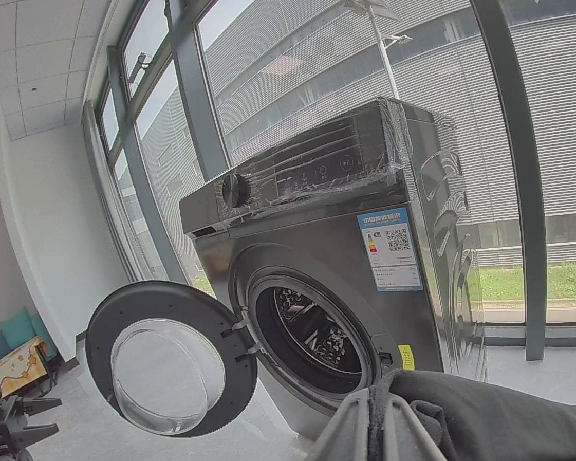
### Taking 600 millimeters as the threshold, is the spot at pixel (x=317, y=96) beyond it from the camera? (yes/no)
yes

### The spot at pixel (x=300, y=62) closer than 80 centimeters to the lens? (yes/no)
no

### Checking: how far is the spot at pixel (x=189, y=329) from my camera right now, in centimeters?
about 62.6 centimeters

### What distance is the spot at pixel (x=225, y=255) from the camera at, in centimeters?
about 60.1 centimeters

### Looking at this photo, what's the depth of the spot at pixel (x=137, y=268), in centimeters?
about 347.4 centimeters

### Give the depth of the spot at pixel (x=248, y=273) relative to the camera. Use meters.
about 0.571 meters

